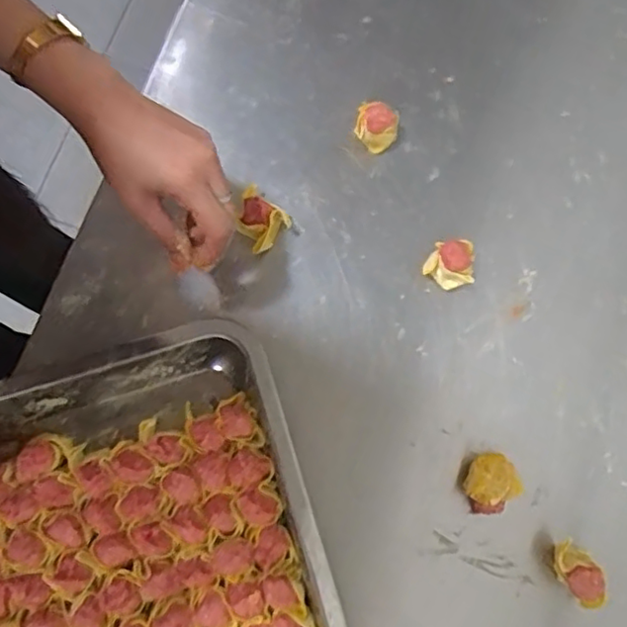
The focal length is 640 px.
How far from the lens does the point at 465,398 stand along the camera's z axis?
51.8 centimetres

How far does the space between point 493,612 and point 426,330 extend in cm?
22.3

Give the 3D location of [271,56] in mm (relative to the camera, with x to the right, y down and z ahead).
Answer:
(-38, -235, 587)

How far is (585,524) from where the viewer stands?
50.7 centimetres

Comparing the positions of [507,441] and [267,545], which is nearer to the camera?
[267,545]

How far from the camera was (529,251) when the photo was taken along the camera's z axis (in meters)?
0.549

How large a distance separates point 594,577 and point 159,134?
0.432 metres

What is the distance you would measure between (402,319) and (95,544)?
11.41 inches

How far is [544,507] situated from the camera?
0.506 m

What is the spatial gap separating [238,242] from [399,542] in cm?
27.6

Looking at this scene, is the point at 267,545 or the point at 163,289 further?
the point at 163,289

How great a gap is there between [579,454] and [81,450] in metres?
0.388

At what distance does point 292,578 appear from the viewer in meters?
0.461

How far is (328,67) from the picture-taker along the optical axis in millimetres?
585

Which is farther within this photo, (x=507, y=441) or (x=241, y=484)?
(x=507, y=441)

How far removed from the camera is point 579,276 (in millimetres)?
545

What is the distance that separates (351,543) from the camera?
1.619ft

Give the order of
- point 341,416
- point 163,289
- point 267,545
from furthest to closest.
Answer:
1. point 163,289
2. point 341,416
3. point 267,545

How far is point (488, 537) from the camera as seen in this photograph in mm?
500

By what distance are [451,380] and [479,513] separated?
4.17 inches

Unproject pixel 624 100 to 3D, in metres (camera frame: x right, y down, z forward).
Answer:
(0.285, -0.195, 0.587)

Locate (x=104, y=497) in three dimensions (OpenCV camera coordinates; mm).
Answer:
(-152, 134, 466)

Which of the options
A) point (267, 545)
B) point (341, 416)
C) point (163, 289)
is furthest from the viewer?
point (163, 289)
